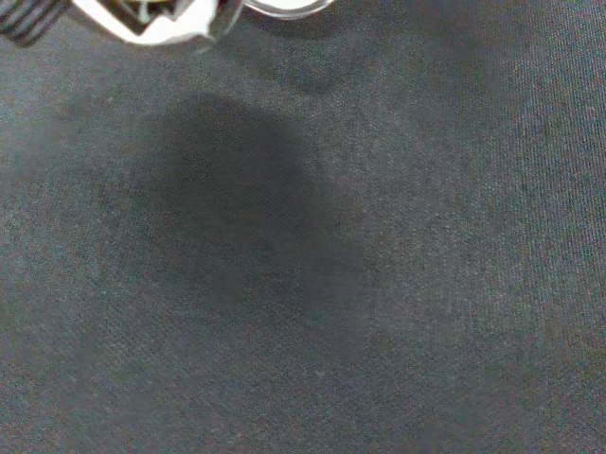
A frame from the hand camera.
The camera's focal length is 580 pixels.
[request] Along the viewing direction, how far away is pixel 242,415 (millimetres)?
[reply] 102mm
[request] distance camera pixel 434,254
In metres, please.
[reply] 0.118m
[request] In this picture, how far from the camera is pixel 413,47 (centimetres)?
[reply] 14.6cm
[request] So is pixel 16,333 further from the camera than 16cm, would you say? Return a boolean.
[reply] False
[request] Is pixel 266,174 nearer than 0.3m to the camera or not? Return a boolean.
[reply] True
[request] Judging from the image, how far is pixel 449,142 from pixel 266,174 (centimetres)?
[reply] 4.2cm
